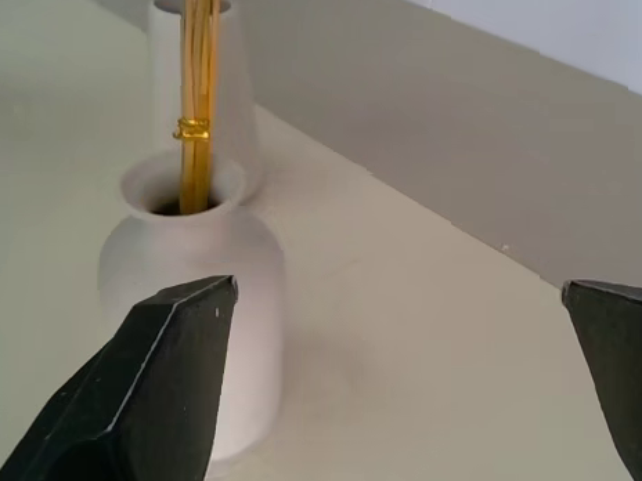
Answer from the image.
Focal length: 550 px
Question: Along the viewing direction, how far away is pixel <199, 368>? I need it in meters. A rough figure will do. Return JSON.
Answer: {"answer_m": 0.09}

Question: distance pixel <170, 333> and pixel <533, 38>
I need it in meters. A rough figure will do. Return JSON.
Answer: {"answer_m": 0.74}

Question: Need depth of pixel <170, 333> from the camera. I need it in meters. A rough figure will do. Return JSON.
Answer: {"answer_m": 0.07}

Question: Is it pixel <97, 17> or pixel <637, 437> that's farther from the camera? Return JSON.
Answer: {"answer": "pixel <97, 17>"}

Question: From this vantage point, how far off is pixel <533, 38>? I need it in meters. A rough figure will do. Return JSON.
Answer: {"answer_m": 0.69}

Question: What is the depth value of pixel <414, 0>? I need it in meters. A rough figure will do. Return JSON.
Answer: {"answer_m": 0.80}

Question: Let me know the depth of pixel <361, 177>. I need it in meters. A rough figure will do. Return JSON.
Answer: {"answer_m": 0.46}

